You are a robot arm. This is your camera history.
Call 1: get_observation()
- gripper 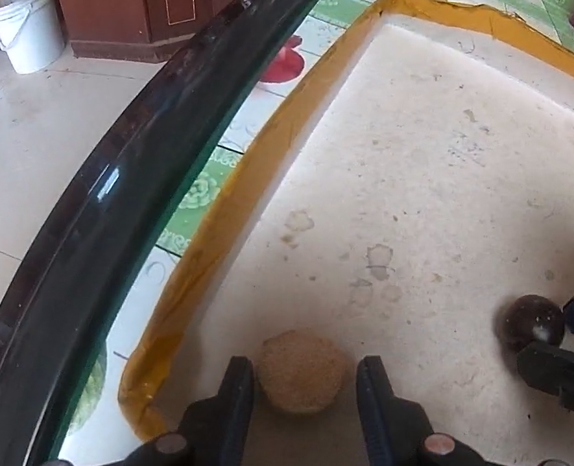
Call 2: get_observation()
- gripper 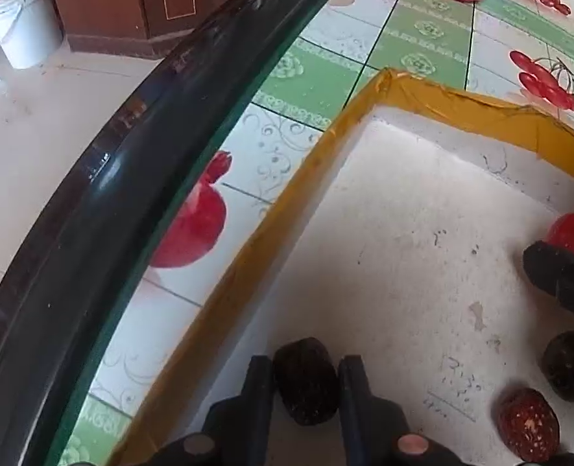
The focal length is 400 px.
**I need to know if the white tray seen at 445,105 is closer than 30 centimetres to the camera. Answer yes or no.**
Yes

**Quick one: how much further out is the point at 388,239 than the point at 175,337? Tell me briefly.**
I'd say 2.1 centimetres.

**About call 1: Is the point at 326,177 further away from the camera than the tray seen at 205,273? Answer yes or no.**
Yes

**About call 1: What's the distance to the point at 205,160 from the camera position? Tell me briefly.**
Estimated at 18.2 centimetres.

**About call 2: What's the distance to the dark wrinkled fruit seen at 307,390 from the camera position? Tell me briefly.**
Its depth is about 10.9 centimetres.

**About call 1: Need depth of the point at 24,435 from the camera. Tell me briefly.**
It's roughly 10.7 centimetres from the lens.

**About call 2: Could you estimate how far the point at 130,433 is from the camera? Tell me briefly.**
Roughly 8.1 centimetres from the viewpoint.

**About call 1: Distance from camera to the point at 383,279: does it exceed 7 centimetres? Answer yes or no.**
Yes

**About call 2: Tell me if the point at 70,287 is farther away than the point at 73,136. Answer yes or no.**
No

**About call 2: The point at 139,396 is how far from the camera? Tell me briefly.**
12.0 centimetres or so.

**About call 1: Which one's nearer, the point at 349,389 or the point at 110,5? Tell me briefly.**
The point at 349,389.

